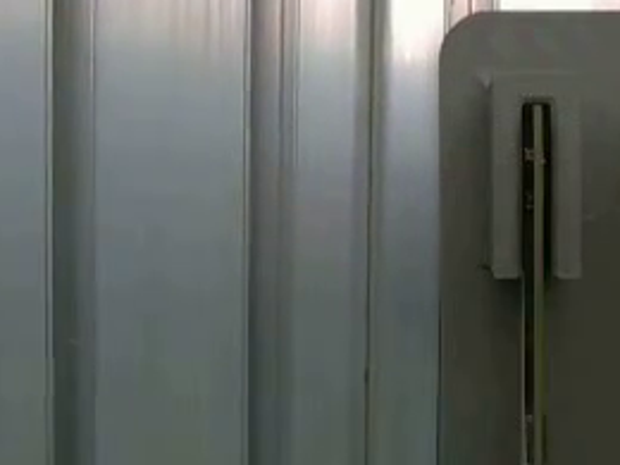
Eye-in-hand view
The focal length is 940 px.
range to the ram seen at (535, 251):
0.157 m
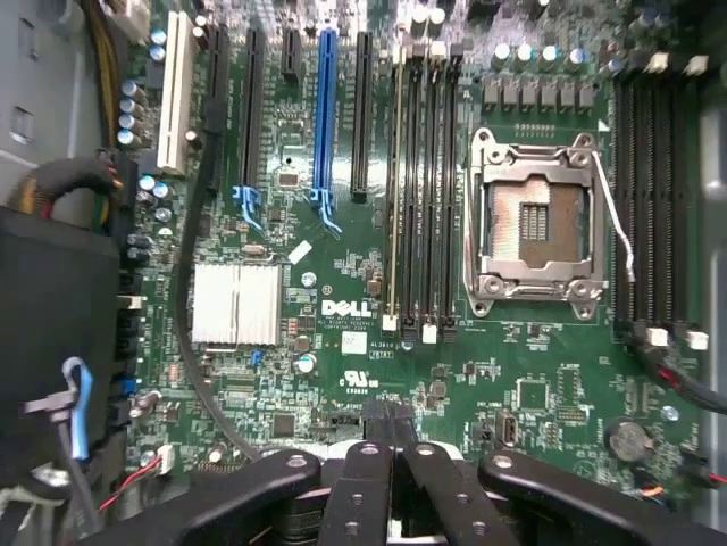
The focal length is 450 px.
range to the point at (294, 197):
0.246 m
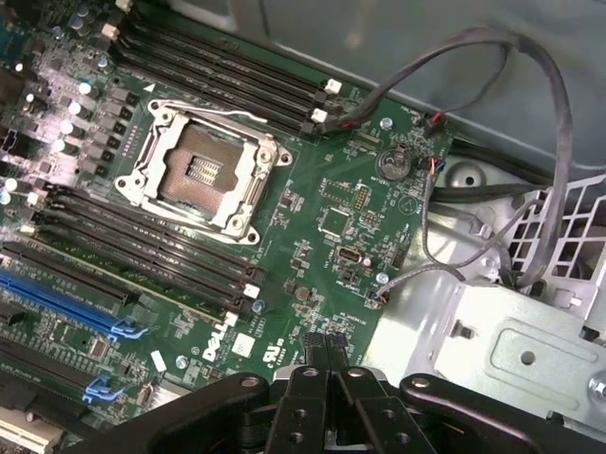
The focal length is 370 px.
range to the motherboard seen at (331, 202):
0.244 m
